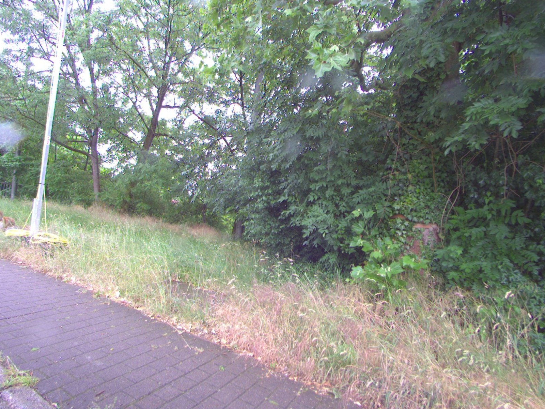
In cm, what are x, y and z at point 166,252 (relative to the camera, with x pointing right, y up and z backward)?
(-208, -90, -642)

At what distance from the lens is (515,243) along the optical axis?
3.72m

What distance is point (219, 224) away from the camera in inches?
714

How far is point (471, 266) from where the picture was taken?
3.77 m

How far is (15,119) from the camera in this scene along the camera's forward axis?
12.3m

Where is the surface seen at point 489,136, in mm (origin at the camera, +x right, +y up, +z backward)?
(1931, 583, -3128)

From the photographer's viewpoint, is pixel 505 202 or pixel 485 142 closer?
pixel 485 142

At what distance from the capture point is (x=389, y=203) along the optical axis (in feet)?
14.6

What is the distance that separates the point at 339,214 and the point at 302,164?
3.76 ft

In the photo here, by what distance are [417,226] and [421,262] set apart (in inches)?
28.7

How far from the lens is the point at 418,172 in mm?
4266

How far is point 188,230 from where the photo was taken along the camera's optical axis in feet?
43.8

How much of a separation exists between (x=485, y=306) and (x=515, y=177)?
1.50m

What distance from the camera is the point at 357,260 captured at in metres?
4.83

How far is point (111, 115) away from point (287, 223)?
9.29 m

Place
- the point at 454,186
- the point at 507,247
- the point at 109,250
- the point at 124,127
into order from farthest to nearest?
the point at 124,127
the point at 109,250
the point at 454,186
the point at 507,247

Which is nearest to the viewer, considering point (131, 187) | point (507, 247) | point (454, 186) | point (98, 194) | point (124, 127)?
point (507, 247)

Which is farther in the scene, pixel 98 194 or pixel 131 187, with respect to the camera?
pixel 131 187

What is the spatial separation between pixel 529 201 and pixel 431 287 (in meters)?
1.37

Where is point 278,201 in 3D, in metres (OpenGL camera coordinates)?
(0.10, 0.05, -5.38)

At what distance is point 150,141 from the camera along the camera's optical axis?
16101mm

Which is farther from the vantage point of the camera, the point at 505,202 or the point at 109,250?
the point at 109,250

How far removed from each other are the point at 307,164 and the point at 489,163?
2.27 metres
